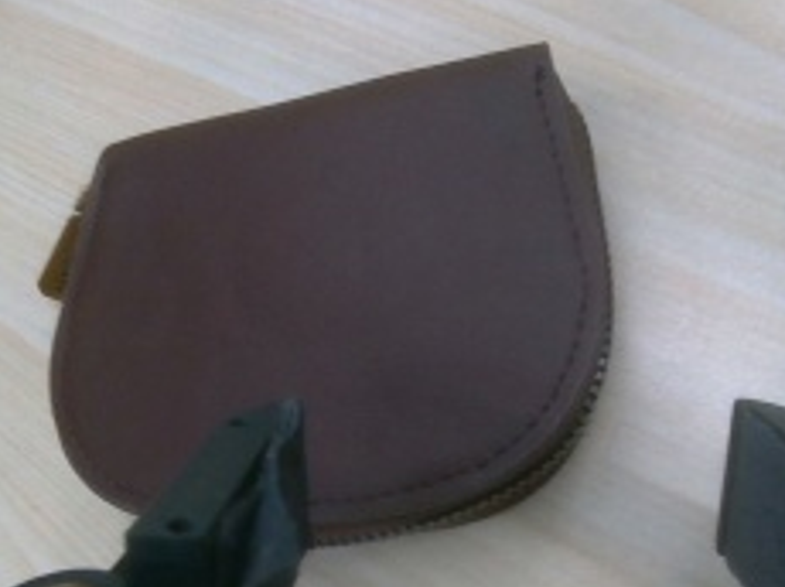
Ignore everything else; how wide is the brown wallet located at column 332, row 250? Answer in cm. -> Approximately 11.5 cm.
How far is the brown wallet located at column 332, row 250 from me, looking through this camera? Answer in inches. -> Maybe 5.7 in.
